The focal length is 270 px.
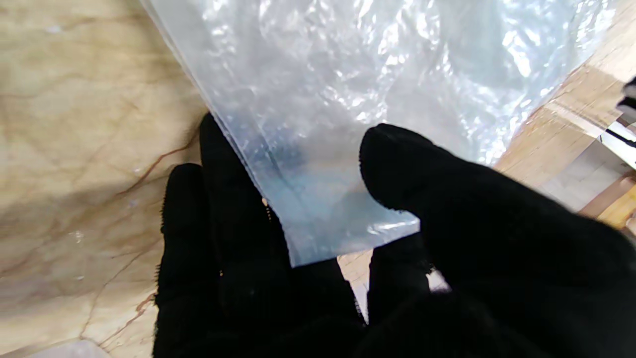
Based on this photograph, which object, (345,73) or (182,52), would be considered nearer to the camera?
(182,52)

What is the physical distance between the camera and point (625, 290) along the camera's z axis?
0.146 feet

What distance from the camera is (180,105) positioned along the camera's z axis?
96mm

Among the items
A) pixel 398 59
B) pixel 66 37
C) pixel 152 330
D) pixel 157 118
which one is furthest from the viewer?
pixel 152 330

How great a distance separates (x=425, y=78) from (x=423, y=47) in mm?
16

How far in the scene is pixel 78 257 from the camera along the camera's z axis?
119mm

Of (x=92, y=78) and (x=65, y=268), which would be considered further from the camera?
(x=65, y=268)

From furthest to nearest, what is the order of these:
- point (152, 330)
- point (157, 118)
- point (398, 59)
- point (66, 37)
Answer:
1. point (152, 330)
2. point (398, 59)
3. point (157, 118)
4. point (66, 37)

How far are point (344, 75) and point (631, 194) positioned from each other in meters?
1.036

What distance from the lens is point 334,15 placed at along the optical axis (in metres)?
0.093

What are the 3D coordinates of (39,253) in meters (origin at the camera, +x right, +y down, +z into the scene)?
(-0.113, 0.030, 0.108)

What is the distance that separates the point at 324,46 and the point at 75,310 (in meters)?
0.181

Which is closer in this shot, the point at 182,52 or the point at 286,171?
the point at 182,52

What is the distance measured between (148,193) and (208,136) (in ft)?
0.129

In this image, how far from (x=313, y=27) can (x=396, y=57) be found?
0.141ft

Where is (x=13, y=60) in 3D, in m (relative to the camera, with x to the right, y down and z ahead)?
(-0.077, -0.030, 0.067)

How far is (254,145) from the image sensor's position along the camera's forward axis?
0.108 m

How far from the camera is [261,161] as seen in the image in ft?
0.363

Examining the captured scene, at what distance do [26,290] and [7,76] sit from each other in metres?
0.102

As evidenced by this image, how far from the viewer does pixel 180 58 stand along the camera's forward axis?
85 mm

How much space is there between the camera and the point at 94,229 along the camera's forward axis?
0.374 feet

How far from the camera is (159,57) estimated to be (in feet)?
0.272

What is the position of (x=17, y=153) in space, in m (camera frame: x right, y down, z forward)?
(-0.091, -0.007, 0.081)
